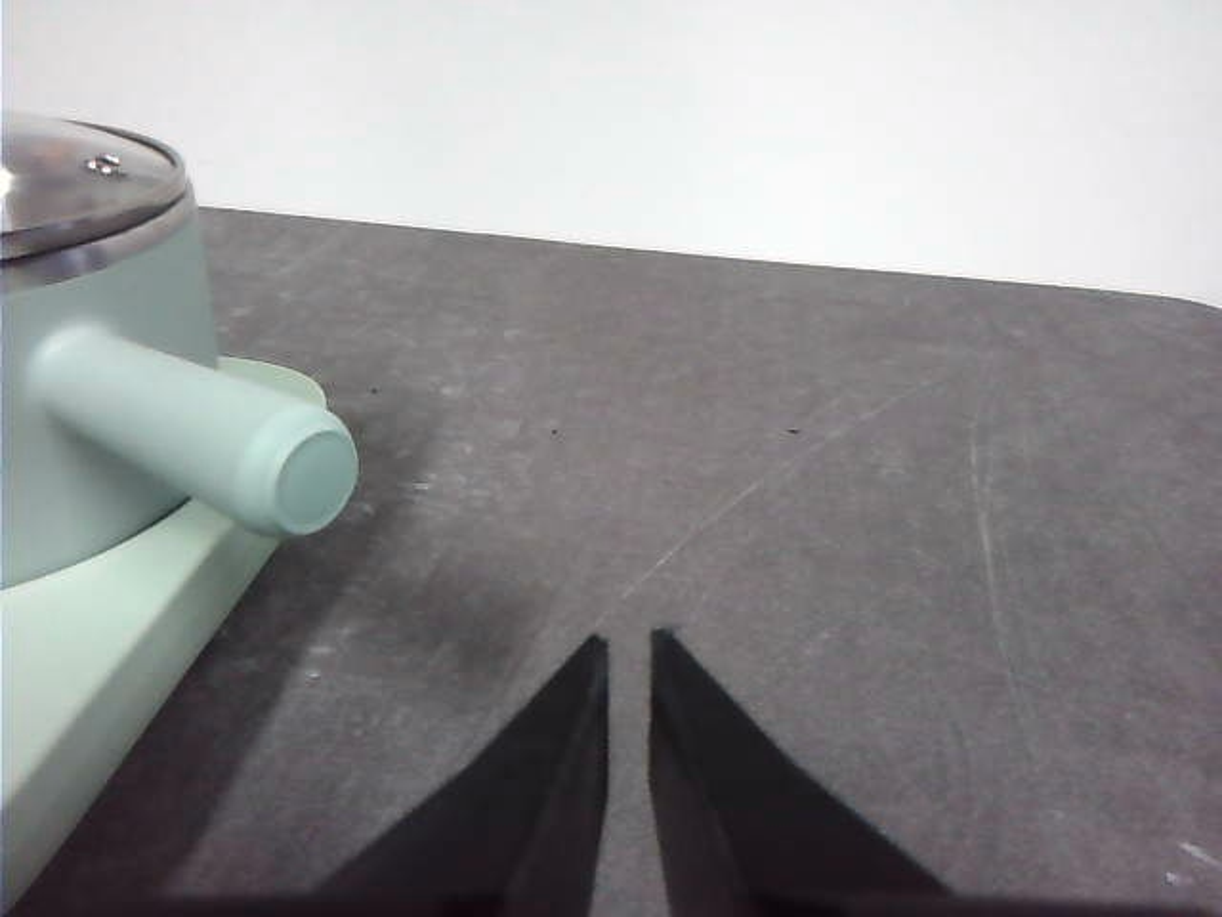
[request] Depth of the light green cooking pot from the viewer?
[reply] 209 millimetres
